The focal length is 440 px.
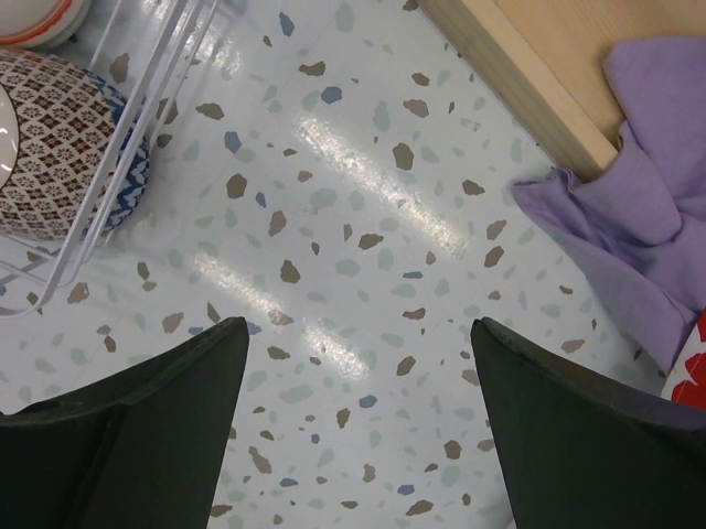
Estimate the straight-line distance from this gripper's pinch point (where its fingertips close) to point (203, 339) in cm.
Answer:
5.3

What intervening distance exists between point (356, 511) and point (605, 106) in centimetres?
41.1

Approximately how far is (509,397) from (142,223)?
0.996 feet

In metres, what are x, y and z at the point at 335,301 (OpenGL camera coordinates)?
(-0.021, -0.025, -0.356)

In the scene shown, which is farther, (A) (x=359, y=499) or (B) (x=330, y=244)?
(A) (x=359, y=499)

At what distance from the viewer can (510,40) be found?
278 millimetres

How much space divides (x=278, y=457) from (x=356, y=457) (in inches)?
2.74

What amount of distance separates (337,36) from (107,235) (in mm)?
222

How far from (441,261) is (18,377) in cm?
35.1

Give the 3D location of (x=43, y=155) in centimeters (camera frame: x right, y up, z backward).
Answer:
(-17.2, 6.2, -23.2)

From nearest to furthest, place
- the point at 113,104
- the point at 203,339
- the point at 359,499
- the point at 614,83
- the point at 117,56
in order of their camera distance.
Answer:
the point at 203,339
the point at 113,104
the point at 117,56
the point at 614,83
the point at 359,499

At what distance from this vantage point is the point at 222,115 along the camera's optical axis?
31.6 centimetres

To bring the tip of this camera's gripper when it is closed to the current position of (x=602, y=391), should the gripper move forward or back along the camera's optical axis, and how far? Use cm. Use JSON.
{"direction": "back", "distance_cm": 6.8}

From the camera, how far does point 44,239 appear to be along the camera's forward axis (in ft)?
0.856

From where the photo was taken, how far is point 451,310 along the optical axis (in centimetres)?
37.0

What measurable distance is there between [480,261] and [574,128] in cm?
12.2

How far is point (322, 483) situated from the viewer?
392 millimetres

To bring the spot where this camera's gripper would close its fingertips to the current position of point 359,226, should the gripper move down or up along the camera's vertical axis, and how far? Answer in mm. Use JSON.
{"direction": "up", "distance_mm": 53}

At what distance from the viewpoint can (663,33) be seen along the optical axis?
334mm

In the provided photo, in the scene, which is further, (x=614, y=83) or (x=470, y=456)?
(x=470, y=456)

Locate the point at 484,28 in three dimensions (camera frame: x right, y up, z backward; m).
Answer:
(0.079, 0.156, -0.275)

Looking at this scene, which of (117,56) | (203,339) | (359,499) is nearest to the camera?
(203,339)

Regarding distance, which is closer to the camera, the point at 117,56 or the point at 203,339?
the point at 203,339

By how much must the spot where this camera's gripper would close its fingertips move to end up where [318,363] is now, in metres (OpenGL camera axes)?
(-0.035, -0.060, -0.217)

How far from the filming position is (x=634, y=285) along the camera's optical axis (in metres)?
0.336

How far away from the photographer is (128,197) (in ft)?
0.931

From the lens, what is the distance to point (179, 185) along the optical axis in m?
0.323
